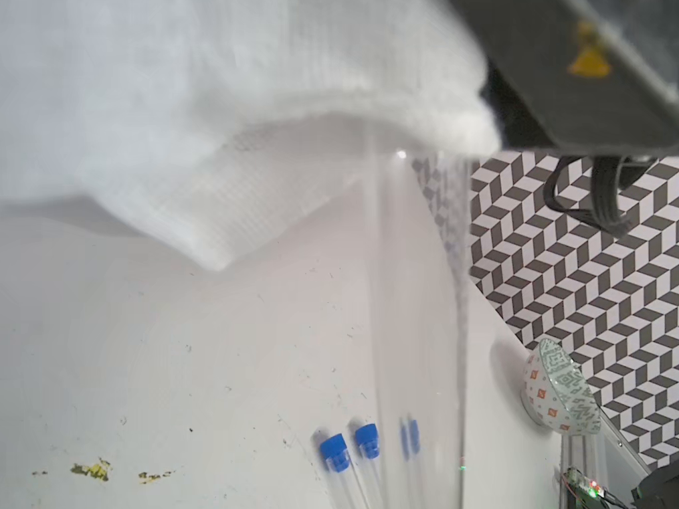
I need the actual distance from point (68, 420) to point (516, 321), not the on-screen one. 60.0 cm
I'd like to know the distance between point (116, 374) and point (491, 415). 35.9 cm
Taking depth into account, what's the distance between point (342, 443) and point (556, 497)? 29.7 cm
From where this photo was taken, how far away is point (342, 443)? 29.3 cm
Give the depth of point (491, 415) relative to the camera. 45.1 cm
I want to know how far point (116, 374) is from the camera. 24.3 cm
Give me the range from the camera to point (68, 420). 21.8 cm
